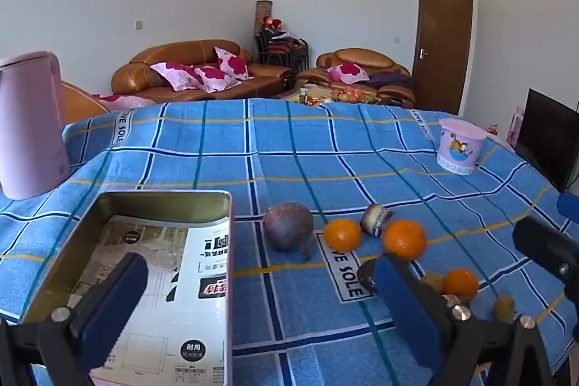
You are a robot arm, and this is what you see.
### If the pink cup near (461, 139) were picked up and set down right beside the dark brown wrinkled fruit near (286, 222), would it have moved mostly toward the camera or away from the camera?
toward the camera

### With only the camera's flash lighting them and equally reflective surfaces, which should I tell someone will look dimmer, the pink cup near (461, 139) or the dark brown wrinkled fruit near (286, 222)?
the pink cup

### From the camera's viewpoint, on which side of the pink cup near (461, 139) is the dark brown wrinkled fruit near (286, 222) located: right or left?
left

### Someone faces the lens and wants the dark brown wrinkled fruit near (286, 222). Starting from the pink kettle near (23, 159), which way should they reach, their left or right?
left

### With the gripper at the image centre, which of its sides is less likely to bump the pink cup near (461, 139), right or left?
left

